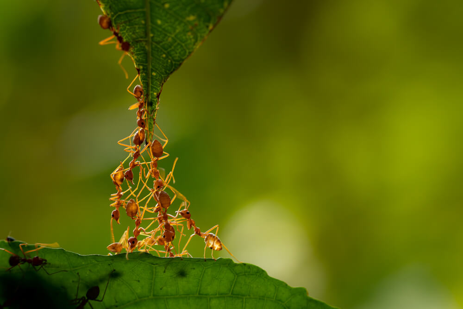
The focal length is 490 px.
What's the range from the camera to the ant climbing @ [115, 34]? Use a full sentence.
The camera sees the ant climbing @ [115, 34] at a depth of 8.2cm.
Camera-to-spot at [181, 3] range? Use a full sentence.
Measured from the camera, the spot at [181, 3] is 7.2cm away.
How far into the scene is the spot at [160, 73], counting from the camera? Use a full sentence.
From where the picture was taken, the spot at [160, 73] is about 7.9cm away.
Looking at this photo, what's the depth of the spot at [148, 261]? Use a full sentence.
The estimated depth of the spot at [148, 261] from the camera is 9.0cm.
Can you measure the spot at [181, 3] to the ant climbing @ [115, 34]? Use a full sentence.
In the real scene, the spot at [181, 3] and the ant climbing @ [115, 34] are separated by 1.6cm, point to point.
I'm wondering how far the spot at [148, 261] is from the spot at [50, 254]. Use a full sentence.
The vector from the spot at [50, 254] to the spot at [148, 261] has a length of 1.7cm.
